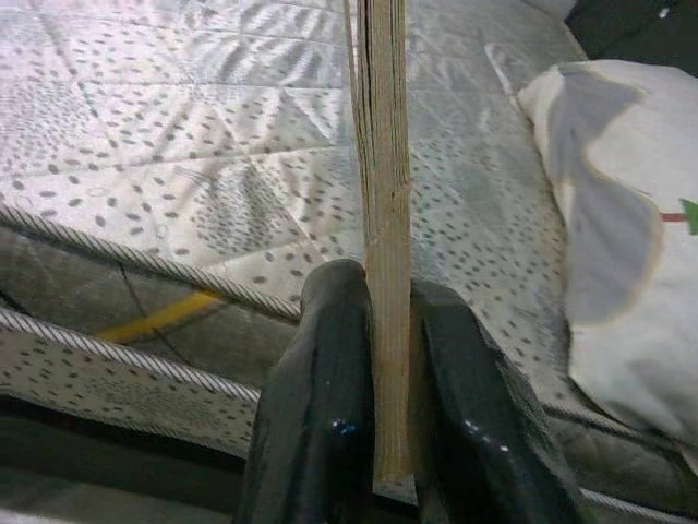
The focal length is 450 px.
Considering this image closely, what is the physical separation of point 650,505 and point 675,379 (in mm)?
129

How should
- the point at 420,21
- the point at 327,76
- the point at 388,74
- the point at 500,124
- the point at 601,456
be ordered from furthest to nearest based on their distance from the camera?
the point at 420,21 > the point at 500,124 > the point at 327,76 > the point at 601,456 > the point at 388,74

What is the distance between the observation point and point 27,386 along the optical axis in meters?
0.36

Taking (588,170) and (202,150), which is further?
(588,170)

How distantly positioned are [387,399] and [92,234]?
10.23 inches

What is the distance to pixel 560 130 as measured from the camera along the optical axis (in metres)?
0.56

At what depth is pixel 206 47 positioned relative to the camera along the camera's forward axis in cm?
46.4

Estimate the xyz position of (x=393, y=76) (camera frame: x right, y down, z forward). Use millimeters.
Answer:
(7, -33, 79)

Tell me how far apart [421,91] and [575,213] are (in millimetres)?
274

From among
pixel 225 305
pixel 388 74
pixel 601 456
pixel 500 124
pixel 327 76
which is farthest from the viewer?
pixel 500 124

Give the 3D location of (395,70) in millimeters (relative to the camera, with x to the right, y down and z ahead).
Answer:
(7, -34, 79)

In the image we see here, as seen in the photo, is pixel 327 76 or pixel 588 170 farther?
pixel 327 76

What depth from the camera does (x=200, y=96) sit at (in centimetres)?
40.5

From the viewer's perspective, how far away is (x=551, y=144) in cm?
57.3

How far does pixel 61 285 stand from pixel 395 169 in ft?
0.89

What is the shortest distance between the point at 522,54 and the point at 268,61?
683 mm

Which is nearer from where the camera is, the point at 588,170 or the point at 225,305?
the point at 225,305

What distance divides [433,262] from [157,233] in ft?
0.71

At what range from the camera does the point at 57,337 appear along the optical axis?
290 millimetres

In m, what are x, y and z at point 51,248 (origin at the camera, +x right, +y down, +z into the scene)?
(-0.183, -0.008, 0.268)

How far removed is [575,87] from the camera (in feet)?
1.93

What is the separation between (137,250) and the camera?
27.9 centimetres

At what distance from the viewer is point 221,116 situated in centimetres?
39.7
